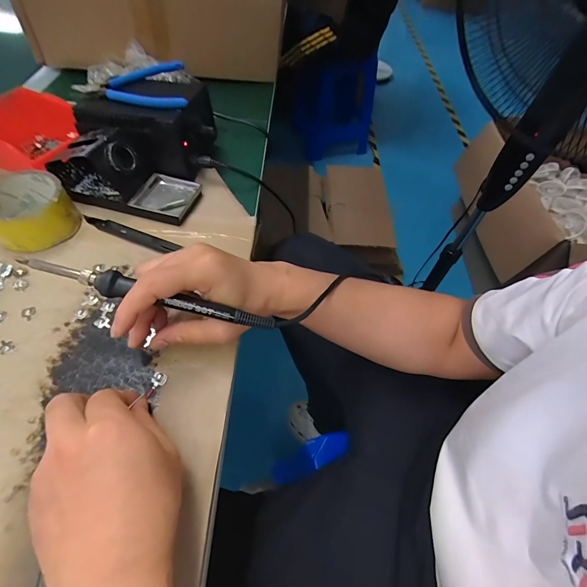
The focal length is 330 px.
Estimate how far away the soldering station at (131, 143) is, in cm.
43.6
